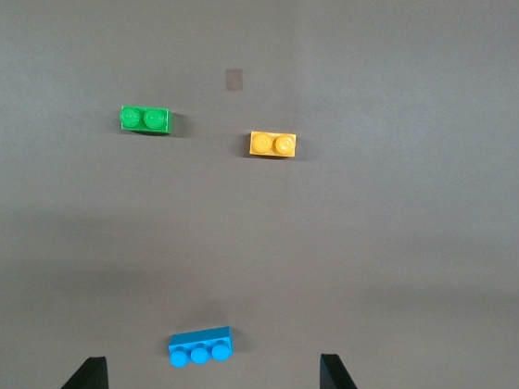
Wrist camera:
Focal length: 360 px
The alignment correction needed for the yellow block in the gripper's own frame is 47 millimeters right and 146 millimeters up.
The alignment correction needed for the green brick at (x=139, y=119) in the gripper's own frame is 122 millimeters left and 176 millimeters up.
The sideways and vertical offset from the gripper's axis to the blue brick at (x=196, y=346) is 53 millimeters left and 155 millimeters down.
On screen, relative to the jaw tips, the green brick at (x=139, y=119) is higher.
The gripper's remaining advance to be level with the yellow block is 342 millimeters.
